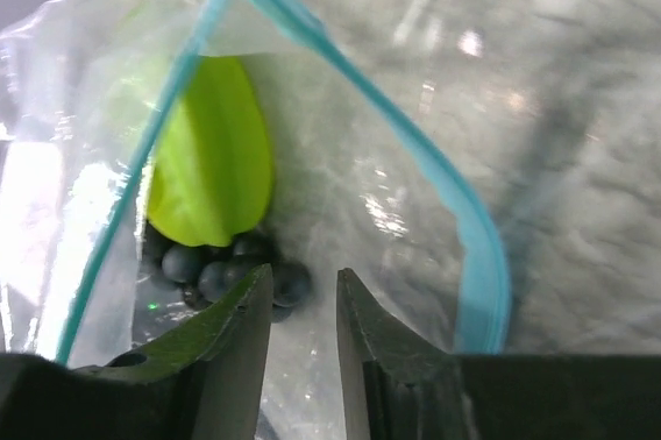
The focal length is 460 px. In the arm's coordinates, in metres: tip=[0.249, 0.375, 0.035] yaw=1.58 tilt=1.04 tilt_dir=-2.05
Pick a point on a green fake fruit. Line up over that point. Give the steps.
Green fake fruit: at (212, 177)
Where the gripper would land: (356, 258)
Error right in the picture ≈ -0.053 m
Error up in the picture ≈ 0.020 m
Picture right, in the arm's axes = (cos(yaw), sin(yaw)) = (cos(1.58), sin(1.58)) = (-0.009, 1.000)
Picture up, in the arm's axes = (-sin(yaw), cos(yaw)) = (-1.000, -0.009)
Move = error right · picture right + error up · picture up = -0.053 · (-0.009, 1.000) + 0.020 · (-1.000, -0.009) = (-0.020, -0.053) m
New position = tip + move = (0.249, 0.375) + (-0.020, -0.053) = (0.229, 0.322) m
Length of the move = √((-0.020)² + (-0.053)²) = 0.057 m
Lined up to begin with (within 0.02 m)? 0.057 ≥ 0.02, so no
